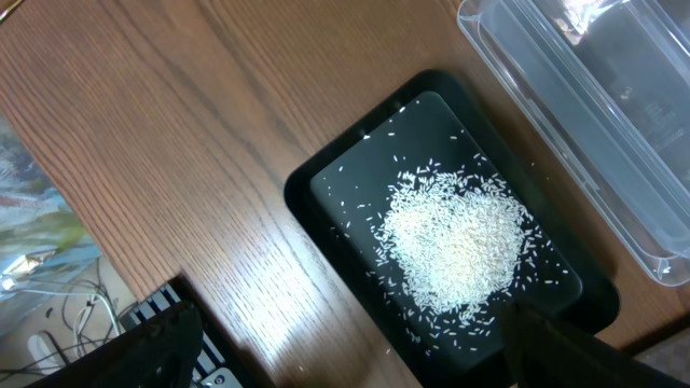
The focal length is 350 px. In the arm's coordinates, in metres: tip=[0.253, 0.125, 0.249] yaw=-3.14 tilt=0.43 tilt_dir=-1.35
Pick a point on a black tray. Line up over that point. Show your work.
Black tray: at (439, 129)
Spot straight below the gripper: (371, 217)
Error right in the picture ≈ 0.065 m
Error up in the picture ≈ 0.088 m
Picture right, in the arm's axes = (cos(yaw), sin(yaw)) = (cos(-3.14), sin(-3.14)) = (-1.000, -0.002)
Picture up, in the arm's axes = (-sin(yaw), cos(yaw)) = (0.002, -1.000)
Move = error right · picture right + error up · picture up = 0.065 · (-1.000, -0.002) + 0.088 · (0.002, -1.000) = (-0.065, -0.088) m
New position = tip + move = (0.253, 0.125) + (-0.065, -0.088) = (0.188, 0.037) m
Length of the move = √((-0.065)² + (-0.088)²) = 0.109 m
Lined up before the move (within 0.02 m)? 0.109 ≥ 0.02, so no
